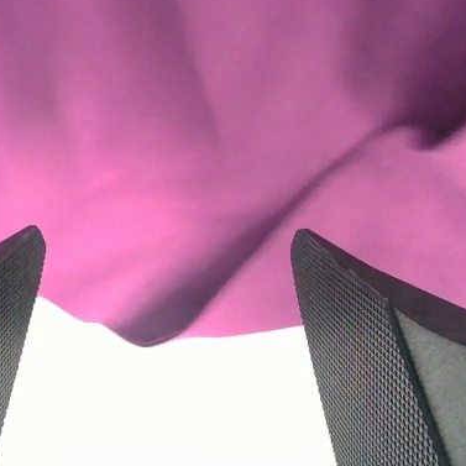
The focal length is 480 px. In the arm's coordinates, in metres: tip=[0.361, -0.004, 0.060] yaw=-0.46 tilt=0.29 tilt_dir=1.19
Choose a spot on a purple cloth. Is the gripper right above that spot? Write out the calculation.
Purple cloth: at (168, 69)
Going straight down, the gripper lands at: (170, 159)
Error right in the picture: about -0.001 m
Error up in the picture: about 0.038 m
Picture right, in the arm's axes = (cos(yaw), sin(yaw)) = (cos(-0.46), sin(-0.46)) = (0.896, -0.444)
Picture up, in the arm's axes = (-sin(yaw), cos(yaw)) = (0.444, 0.896)
Move = error right * picture right + error up * picture up = -0.001 * (0.896, -0.444) + 0.038 * (0.444, 0.896) = (0.016, 0.034) m
New position = tip + move = (0.361, -0.004) + (0.016, 0.034) = (0.377, 0.030) m
Length of the move = sqrt(0.016^2 + 0.034^2) = 0.038 m
Lined up (within 0.02 m)? 0.038 >= 0.02, so no
